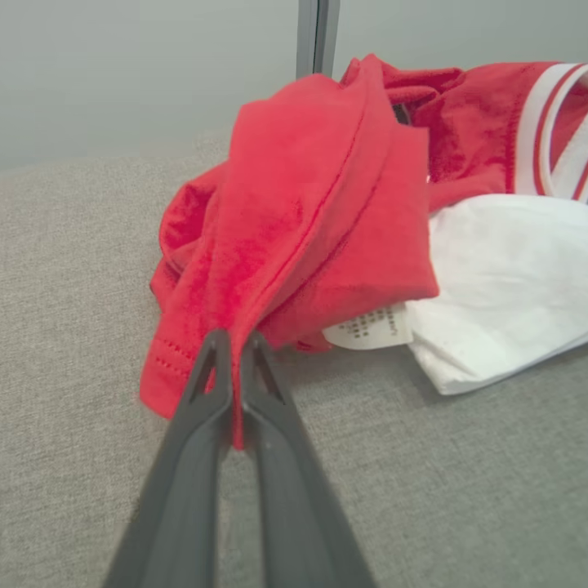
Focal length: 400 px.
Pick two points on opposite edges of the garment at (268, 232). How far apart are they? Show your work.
Actual size ≈ 12.5 cm
Edge pixels: (151, 286), (425, 161)
Apparent size = √((425 - 151)² + (286 - 161)²) = 301 px
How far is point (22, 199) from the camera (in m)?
0.289
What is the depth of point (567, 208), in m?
0.170
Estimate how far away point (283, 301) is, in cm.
11.8
